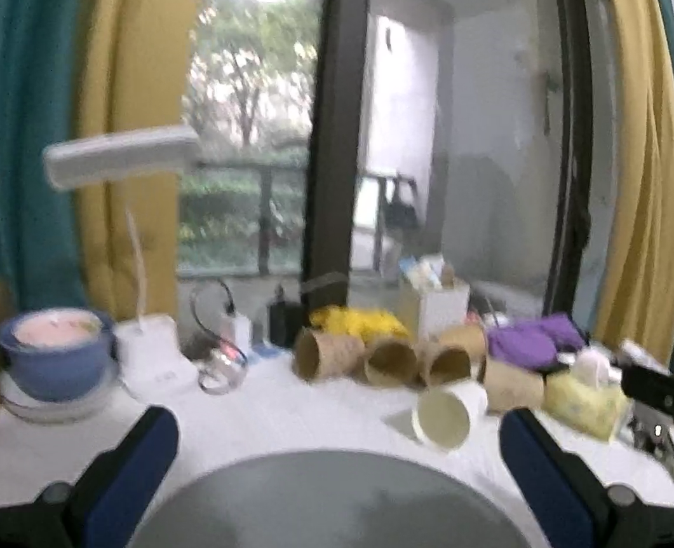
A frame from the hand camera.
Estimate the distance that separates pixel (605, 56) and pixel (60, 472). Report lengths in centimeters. Around 183.6 centimetres, point to point.
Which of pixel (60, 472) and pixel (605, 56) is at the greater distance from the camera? Pixel (605, 56) is further.
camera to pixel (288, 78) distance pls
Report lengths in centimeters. 63.8 centimetres or so.
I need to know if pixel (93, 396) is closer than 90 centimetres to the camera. yes
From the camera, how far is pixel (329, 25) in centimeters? I'd say 61.3 centimetres.
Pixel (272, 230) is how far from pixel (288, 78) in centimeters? About 28.2 centimetres, straight-line.
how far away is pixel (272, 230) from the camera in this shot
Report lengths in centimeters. It's 69.3 centimetres away.
